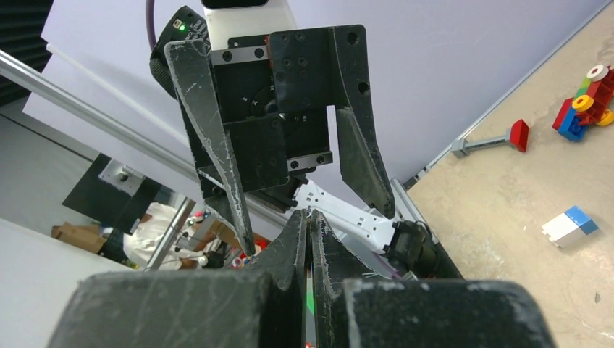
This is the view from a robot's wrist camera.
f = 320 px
What's the distance to pixel (255, 130) from the camera position? (Unit: m) Just the number.
0.208

Find the distance between pixel (586, 303) and the camera. (Unit: m) Just the number.
0.446

Looking at this photo, what's the depth of pixel (3, 140)? (Unit: m) Just the number.
3.143

Which is closer to the camera if you compare pixel (552, 238) and pixel (246, 75)?
pixel (246, 75)

Tell me how far it is between pixel (246, 75) and pixel (586, 303). (Unit: m) Just the number.
0.555

Please tell me whether pixel (406, 106) or pixel (344, 215) is farther from the camera.
pixel (406, 106)

